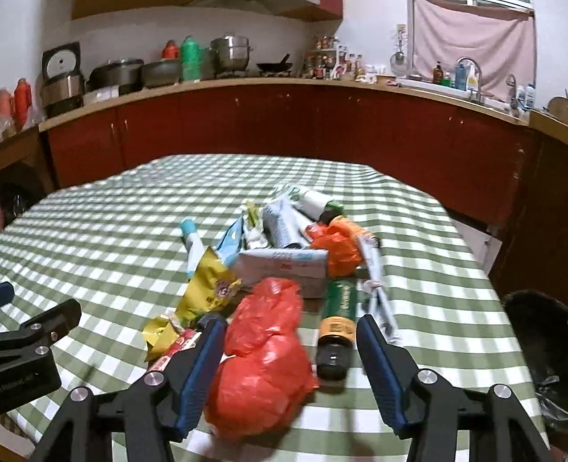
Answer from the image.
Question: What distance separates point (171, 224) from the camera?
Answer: 31.6 cm

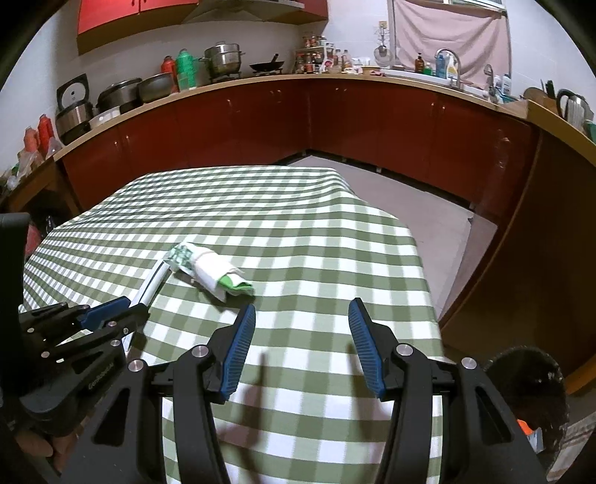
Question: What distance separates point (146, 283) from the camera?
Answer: 17.9 cm

